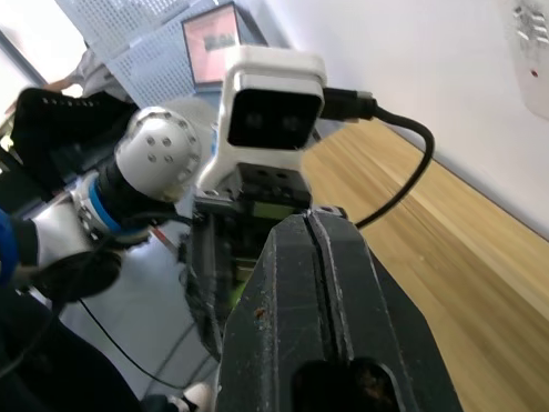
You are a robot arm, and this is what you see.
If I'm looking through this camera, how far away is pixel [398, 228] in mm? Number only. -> 468
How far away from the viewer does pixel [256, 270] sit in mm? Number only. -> 78
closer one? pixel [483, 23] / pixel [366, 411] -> pixel [366, 411]
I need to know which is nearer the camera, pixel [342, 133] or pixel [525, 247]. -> pixel [525, 247]
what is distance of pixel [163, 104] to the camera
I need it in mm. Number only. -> 309
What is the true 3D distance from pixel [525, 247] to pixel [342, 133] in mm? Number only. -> 355
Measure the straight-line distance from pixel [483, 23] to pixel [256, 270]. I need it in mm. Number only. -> 324
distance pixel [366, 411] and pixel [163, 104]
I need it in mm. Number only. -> 284
